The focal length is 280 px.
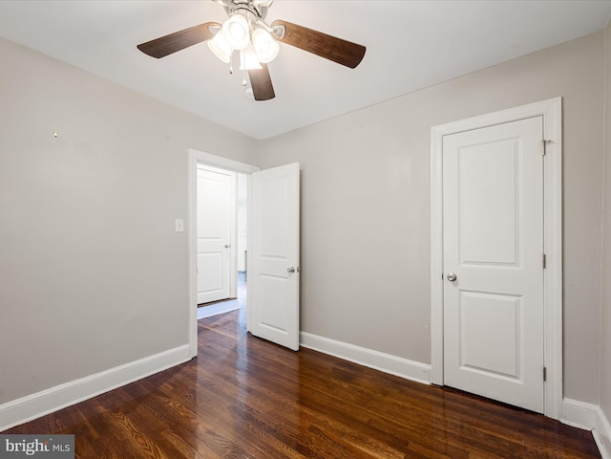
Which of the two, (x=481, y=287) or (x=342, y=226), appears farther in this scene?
(x=342, y=226)

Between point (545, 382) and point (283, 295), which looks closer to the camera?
point (545, 382)

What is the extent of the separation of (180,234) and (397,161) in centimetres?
218

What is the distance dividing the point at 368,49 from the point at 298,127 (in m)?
1.44

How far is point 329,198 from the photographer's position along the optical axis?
2969 millimetres

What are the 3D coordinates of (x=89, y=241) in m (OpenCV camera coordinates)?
(-1.68, 0.09, 2.16)

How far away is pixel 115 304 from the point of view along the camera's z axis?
2305 millimetres

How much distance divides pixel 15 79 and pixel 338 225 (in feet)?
8.78

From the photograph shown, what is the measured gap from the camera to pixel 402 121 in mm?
2494

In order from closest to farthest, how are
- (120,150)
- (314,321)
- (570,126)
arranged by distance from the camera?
(570,126) → (120,150) → (314,321)

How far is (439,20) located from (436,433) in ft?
8.24

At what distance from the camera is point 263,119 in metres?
2.99

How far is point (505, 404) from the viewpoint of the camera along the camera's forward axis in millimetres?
2016

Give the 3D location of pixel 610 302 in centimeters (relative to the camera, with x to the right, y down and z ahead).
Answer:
(175, 42, 160)

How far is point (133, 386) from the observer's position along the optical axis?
229cm

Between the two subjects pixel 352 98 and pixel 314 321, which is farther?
pixel 314 321

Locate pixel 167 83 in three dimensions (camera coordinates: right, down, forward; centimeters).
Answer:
(-115, -121, 231)

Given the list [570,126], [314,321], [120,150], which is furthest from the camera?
[314,321]

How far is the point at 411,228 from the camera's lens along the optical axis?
2.44 m

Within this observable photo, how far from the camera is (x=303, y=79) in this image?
2238 millimetres

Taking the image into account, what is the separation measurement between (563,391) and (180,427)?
2.51m

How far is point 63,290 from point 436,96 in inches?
129

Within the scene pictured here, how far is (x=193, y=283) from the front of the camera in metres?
2.81
